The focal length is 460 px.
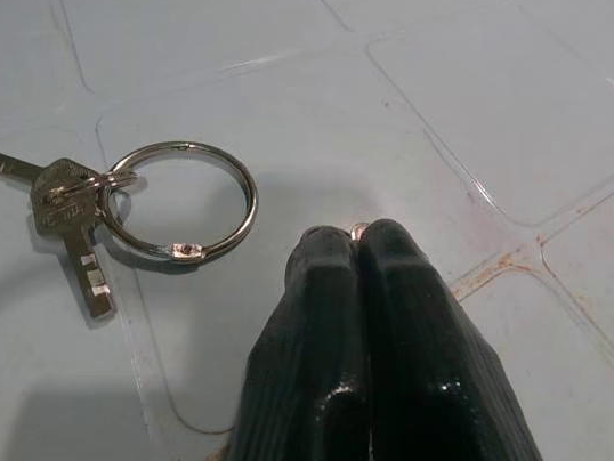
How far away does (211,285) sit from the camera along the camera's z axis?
11.4cm

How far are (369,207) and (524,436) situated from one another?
84mm

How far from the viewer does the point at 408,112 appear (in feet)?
0.54

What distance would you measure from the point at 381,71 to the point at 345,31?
0.086 ft

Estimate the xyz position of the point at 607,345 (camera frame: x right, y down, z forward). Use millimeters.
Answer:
(81, 31, 123)

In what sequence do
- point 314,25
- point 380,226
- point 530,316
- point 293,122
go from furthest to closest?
point 314,25
point 293,122
point 530,316
point 380,226

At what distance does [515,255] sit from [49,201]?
0.13 m

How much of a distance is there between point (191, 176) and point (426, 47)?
0.12m

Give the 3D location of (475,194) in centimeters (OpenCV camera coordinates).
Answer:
(5.4, -1.2, 14.7)

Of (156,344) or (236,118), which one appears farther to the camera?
(236,118)

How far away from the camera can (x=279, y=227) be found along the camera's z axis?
0.13 meters

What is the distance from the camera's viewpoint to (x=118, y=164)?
126mm

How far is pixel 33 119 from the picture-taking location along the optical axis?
0.13 meters

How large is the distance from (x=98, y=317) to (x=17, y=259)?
26 mm

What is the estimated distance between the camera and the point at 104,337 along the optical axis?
0.344 ft

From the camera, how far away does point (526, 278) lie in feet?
0.43

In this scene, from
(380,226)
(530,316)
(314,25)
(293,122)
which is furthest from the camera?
(314,25)

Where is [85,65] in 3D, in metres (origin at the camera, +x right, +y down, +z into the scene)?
(-0.072, -0.053, 0.148)

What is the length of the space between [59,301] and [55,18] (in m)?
0.11

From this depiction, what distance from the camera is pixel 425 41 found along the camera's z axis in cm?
19.0

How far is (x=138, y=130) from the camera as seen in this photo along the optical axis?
136 mm

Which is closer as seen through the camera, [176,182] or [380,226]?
[380,226]

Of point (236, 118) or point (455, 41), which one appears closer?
point (236, 118)
